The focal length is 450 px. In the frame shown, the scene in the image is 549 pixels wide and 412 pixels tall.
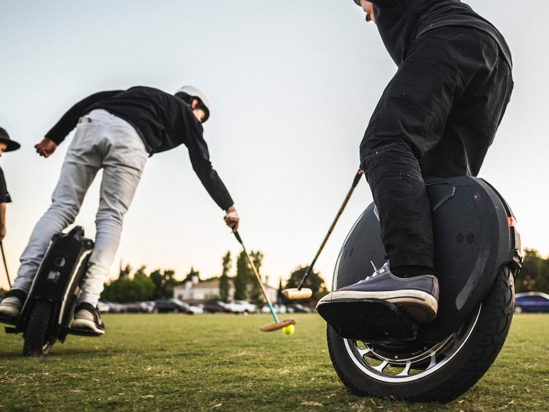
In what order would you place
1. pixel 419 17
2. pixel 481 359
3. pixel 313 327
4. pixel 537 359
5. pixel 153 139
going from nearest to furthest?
pixel 481 359, pixel 419 17, pixel 537 359, pixel 153 139, pixel 313 327

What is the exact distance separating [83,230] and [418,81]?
2566 mm

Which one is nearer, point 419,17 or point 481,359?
point 481,359

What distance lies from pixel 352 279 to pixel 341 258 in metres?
0.16

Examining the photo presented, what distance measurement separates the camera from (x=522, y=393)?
5.68ft

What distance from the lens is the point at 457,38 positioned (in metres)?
1.75

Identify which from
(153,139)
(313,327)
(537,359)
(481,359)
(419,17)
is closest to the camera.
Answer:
(481,359)

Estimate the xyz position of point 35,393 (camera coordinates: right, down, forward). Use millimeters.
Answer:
(-869, 681, 1669)

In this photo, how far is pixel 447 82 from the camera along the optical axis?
1687mm

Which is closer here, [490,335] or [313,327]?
[490,335]

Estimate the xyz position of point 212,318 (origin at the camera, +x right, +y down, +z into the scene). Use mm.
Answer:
(-2749, 4967, 20253)

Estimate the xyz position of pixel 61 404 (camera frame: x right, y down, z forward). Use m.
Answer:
(-0.70, 0.65, 1.50)

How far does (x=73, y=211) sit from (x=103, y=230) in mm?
267

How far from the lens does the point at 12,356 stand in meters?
2.91

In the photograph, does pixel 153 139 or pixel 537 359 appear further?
pixel 153 139

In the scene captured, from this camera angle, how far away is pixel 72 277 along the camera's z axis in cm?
298

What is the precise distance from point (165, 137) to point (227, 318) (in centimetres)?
1639

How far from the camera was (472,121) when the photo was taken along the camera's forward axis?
1904 mm

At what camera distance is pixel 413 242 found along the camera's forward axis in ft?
4.89

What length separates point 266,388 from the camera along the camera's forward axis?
6.16 feet

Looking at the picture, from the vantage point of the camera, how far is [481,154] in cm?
202

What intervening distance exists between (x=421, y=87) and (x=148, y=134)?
95.9 inches

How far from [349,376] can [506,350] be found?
253cm
